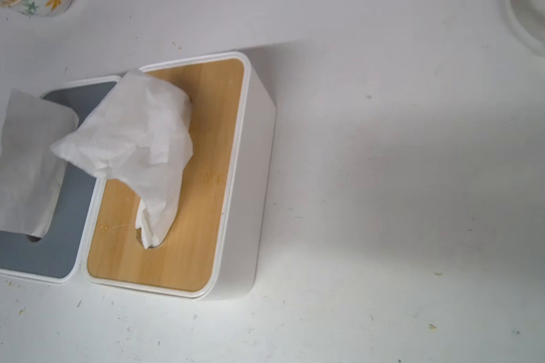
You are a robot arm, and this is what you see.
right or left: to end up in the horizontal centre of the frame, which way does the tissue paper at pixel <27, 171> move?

Right

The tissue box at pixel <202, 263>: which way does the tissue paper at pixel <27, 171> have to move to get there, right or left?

Right

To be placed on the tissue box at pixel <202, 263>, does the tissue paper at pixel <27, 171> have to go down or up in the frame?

Down

